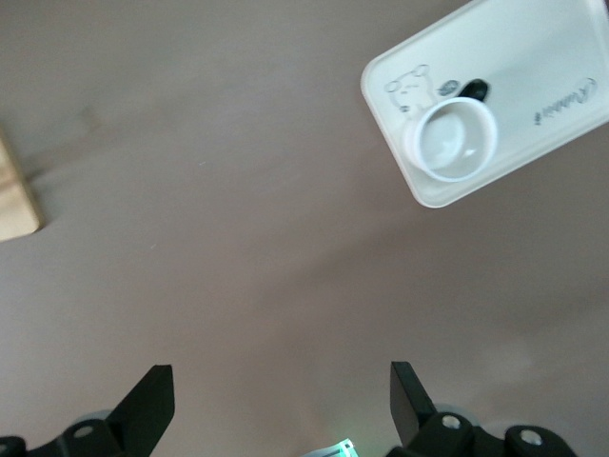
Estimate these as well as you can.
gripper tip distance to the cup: 43.5 centimeters.
